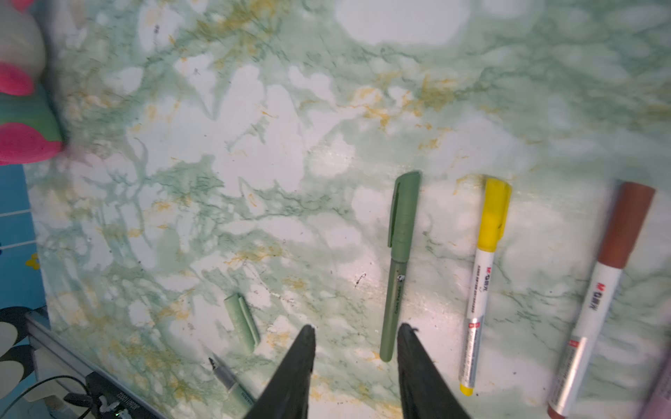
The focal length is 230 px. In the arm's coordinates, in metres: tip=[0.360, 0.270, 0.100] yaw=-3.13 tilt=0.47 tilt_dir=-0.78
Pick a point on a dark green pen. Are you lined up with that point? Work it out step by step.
Dark green pen: at (397, 268)
Where the gripper would land: (388, 264)
Error right in the picture ≈ 0.007 m
Error up in the picture ≈ -0.001 m
Picture right, in the arm's axes = (cos(yaw), sin(yaw)) = (cos(-3.13), sin(-3.13)) = (-1.000, -0.012)
Picture up, in the arm's axes = (-sin(yaw), cos(yaw)) = (0.012, -1.000)
Move = error right × picture right + error up × picture up = 0.007 × (-1.000, -0.012) + (-0.001) × (0.012, -1.000) = (-0.007, 0.001) m
Goal = tip + move = (0.360, 0.270) + (-0.007, 0.001) = (0.353, 0.271) m
Length of the move = √((-0.007)² + 0.001²) = 0.007 m
Lined up (within 0.02 m)? 0.007 < 0.02, so yes
